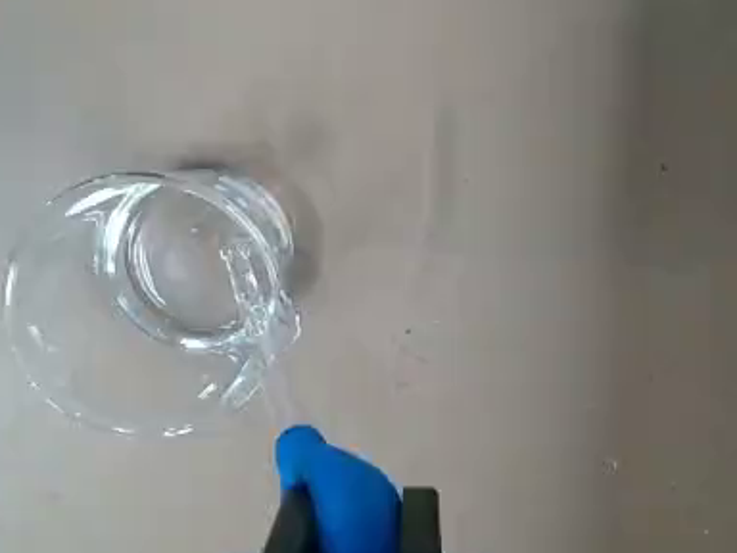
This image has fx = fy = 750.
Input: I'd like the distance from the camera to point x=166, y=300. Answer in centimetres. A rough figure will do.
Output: Point x=166, y=300 sits 37 cm from the camera.
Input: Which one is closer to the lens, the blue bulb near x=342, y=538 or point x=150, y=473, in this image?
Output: In the comparison between the blue bulb near x=342, y=538 and point x=150, y=473, the closer to the camera is the blue bulb near x=342, y=538.
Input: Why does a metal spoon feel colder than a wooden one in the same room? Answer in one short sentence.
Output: Metal conducts heat away from your hand faster than wood does.
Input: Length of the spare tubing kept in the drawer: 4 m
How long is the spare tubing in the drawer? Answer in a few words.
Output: 4 m long
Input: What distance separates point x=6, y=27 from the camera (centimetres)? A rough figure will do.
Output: Point x=6, y=27 appears at a camera distance of 35 cm.
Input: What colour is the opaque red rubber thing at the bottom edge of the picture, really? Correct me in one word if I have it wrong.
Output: Blue
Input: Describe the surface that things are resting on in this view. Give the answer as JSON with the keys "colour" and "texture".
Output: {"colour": "greyish beige", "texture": "mostly smooth and plain"}
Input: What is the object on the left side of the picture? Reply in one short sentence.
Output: It is a clear, round glass vessel that looks like a cup or beaker.
